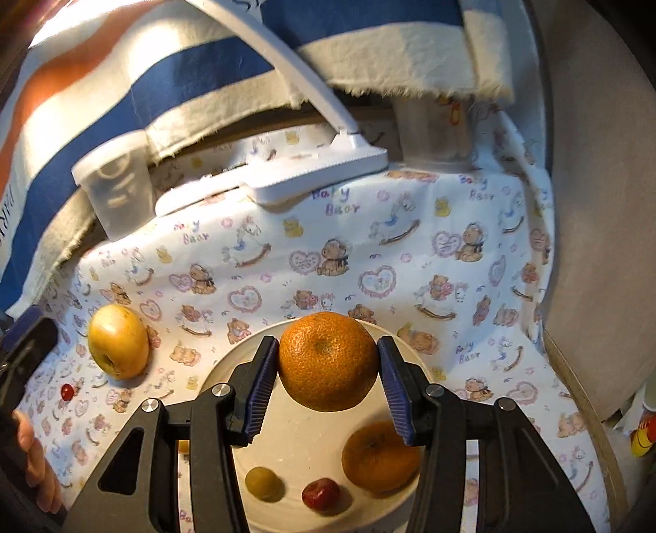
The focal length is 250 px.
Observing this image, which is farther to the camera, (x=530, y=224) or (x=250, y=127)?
(x=250, y=127)

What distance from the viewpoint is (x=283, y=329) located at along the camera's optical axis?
24.4 cm

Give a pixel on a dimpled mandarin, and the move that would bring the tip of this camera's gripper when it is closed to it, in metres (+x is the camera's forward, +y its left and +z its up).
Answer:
(328, 361), offset (-0.030, 0.001, 0.002)

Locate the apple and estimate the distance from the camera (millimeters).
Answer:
(119,340), 197 millimeters

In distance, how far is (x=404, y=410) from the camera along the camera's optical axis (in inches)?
2.75

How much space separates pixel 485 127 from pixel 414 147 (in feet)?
0.34

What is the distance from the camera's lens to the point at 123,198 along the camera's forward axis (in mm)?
193

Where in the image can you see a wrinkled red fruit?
[321, 494]

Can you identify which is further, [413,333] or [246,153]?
[246,153]

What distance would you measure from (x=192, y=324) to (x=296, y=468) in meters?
0.20

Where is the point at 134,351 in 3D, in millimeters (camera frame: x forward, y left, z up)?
(210, 216, -83)

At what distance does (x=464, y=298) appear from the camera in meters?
0.22

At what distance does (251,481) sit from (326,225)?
8.01 inches

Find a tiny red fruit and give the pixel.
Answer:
[67, 392]

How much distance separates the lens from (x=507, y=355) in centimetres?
21.8

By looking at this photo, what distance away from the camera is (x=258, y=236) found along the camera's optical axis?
205 mm

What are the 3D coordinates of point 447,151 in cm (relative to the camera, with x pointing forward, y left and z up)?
(19.0, -10.8, 11.3)

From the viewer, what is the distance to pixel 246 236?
0.20 metres

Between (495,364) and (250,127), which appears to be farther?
(250,127)

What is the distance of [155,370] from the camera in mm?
237

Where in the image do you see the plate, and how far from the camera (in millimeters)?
[287, 435], 167 millimeters

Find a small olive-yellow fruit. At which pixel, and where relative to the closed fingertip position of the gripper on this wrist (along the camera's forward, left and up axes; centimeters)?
(265, 483), offset (-0.9, 4.3, -10.0)

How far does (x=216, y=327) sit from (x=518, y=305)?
1.170 ft
